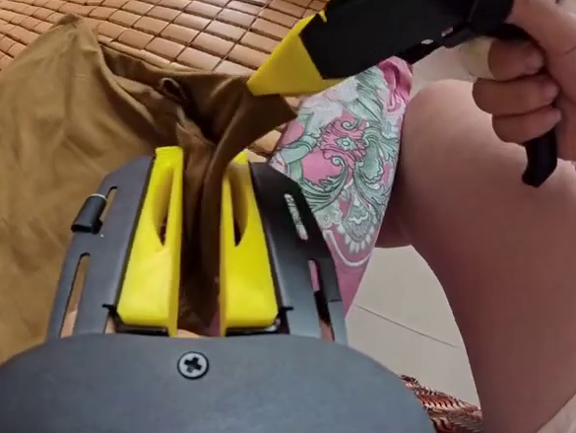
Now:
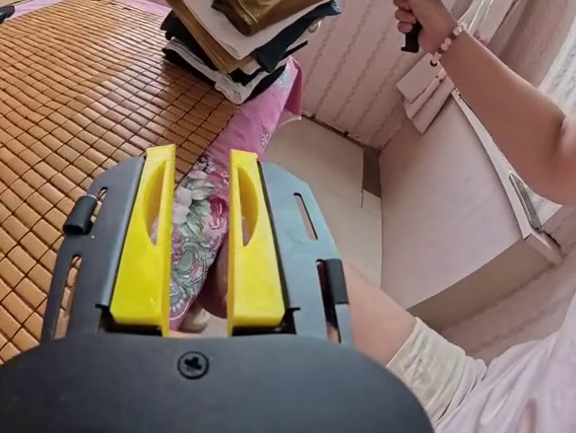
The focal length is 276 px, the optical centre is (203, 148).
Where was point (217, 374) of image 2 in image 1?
on the gripper
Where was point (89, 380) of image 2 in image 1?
on the gripper
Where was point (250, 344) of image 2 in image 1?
on the gripper
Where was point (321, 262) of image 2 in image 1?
on the gripper
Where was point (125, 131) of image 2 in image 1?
out of view
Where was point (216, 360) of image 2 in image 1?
on the gripper
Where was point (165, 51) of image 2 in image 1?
out of view
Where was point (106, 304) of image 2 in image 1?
on the gripper
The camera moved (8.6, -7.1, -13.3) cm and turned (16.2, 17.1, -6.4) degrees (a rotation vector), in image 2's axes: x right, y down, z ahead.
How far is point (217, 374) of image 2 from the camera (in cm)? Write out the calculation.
Match in image 1: it moves with the camera, so can't triangulate
Depth by eye ≈ 4.4 cm
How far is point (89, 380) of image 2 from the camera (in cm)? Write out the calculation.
Match in image 1: it moves with the camera, so can't triangulate
Depth by eye ≈ 4.0 cm
